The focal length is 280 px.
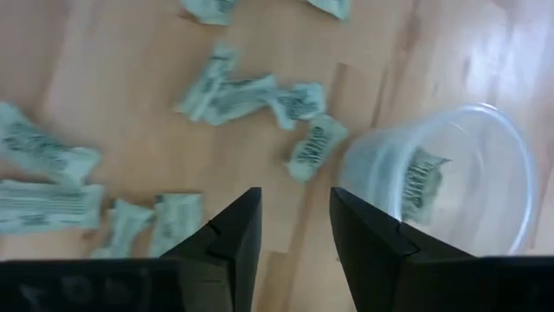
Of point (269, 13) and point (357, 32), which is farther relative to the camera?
point (357, 32)

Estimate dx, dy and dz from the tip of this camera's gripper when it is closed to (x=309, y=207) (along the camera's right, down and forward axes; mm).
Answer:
(15, 23, 111)

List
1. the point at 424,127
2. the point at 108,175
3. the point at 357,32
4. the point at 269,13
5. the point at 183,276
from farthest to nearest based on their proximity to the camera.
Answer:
the point at 357,32
the point at 269,13
the point at 108,175
the point at 424,127
the point at 183,276

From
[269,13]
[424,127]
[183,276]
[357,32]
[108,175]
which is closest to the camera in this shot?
[183,276]

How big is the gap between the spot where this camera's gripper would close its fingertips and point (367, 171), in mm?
83

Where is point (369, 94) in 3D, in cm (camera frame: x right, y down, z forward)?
(7.6, -4.9, 23.1)

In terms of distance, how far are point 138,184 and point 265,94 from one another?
10.2cm

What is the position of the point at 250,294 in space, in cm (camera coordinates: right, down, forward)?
(-0.8, 4.2, 8.5)

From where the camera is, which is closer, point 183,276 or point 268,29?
point 183,276

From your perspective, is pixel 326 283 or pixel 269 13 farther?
pixel 326 283

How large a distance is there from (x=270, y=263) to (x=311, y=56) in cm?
15.9

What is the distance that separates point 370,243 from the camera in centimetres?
7.3

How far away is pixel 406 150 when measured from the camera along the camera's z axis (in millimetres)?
144

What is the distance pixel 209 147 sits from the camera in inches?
7.69

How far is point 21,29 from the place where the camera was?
0.16 metres

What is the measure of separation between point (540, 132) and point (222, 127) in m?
0.33

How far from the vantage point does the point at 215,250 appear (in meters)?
0.06

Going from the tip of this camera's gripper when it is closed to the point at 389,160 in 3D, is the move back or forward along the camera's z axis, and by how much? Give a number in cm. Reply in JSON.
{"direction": "forward", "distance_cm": 4.4}

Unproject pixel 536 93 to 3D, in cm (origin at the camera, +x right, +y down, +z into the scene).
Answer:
(26.8, -6.3, 28.8)

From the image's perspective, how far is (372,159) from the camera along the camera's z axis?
17.6 cm

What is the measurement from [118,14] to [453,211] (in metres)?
0.31

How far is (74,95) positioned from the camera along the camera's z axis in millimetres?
170

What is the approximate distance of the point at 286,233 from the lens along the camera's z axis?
8.46 inches

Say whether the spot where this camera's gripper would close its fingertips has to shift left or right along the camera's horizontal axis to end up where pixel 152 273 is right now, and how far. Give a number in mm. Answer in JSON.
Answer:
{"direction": "left", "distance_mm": 26}

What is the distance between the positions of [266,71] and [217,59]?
1.51 inches

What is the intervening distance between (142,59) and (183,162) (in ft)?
0.23

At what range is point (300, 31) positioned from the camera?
211 millimetres
